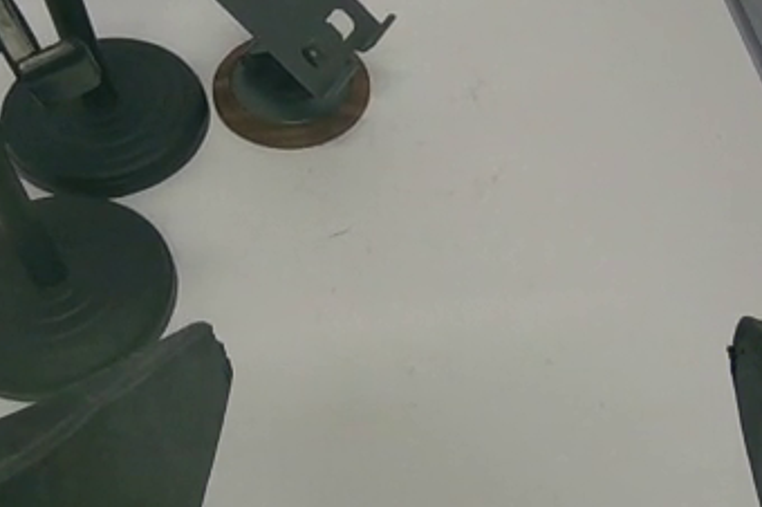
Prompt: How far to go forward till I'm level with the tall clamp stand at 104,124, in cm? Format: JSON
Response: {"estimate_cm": 27.2}

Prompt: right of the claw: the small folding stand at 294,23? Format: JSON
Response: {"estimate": false}

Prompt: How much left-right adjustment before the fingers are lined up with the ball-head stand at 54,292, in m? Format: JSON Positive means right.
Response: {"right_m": -0.205}

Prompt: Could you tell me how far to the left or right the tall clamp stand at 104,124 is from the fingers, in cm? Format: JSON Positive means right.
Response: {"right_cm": -21.1}

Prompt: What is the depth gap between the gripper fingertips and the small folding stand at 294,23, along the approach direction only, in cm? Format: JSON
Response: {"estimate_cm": 30.3}

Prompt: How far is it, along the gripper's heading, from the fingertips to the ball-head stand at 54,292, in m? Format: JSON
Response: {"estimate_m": 0.162}

